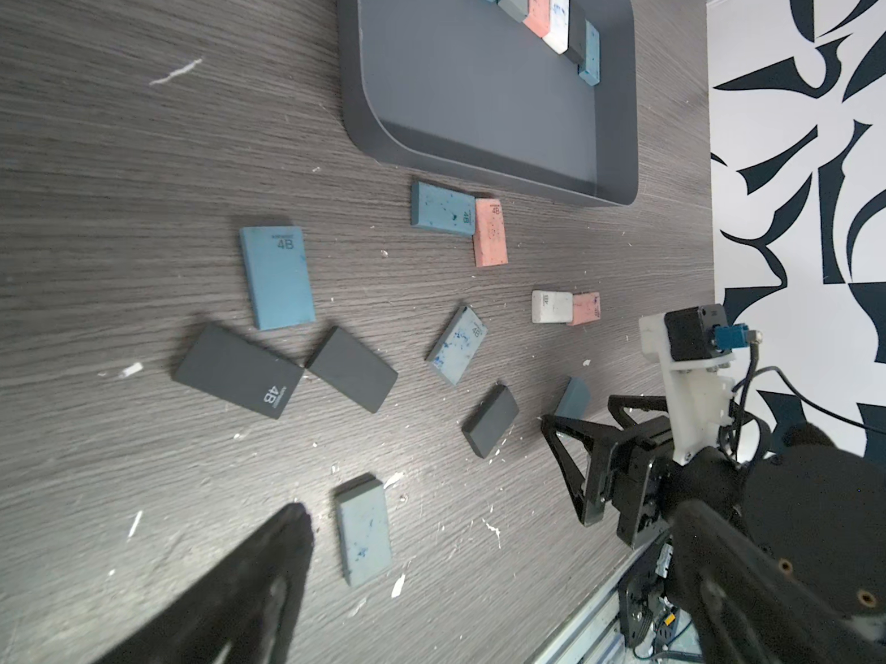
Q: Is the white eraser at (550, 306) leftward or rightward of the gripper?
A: Right for the white eraser at (550, 306).
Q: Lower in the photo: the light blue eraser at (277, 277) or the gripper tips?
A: In the photo, the gripper tips appear lower than the light blue eraser at (277, 277).
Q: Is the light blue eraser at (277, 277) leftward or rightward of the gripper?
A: Left for the light blue eraser at (277, 277).
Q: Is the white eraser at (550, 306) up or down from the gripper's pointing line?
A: In the gripper's own frame, the vertical direction toward the white eraser at (550, 306) is down.
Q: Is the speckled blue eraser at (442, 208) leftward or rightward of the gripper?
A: Left for the speckled blue eraser at (442, 208).
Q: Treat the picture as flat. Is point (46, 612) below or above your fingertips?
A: Point (46, 612) appears below the fingertips in the picture.
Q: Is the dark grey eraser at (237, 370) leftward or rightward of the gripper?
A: Left for the dark grey eraser at (237, 370).
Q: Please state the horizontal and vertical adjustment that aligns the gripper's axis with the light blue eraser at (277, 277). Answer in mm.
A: Go 96 mm to the left and 22 mm up.
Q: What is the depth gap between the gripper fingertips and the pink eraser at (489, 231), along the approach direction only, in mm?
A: Still 200 mm.
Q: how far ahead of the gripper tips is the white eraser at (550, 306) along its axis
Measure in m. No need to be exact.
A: Estimated 0.22 m.
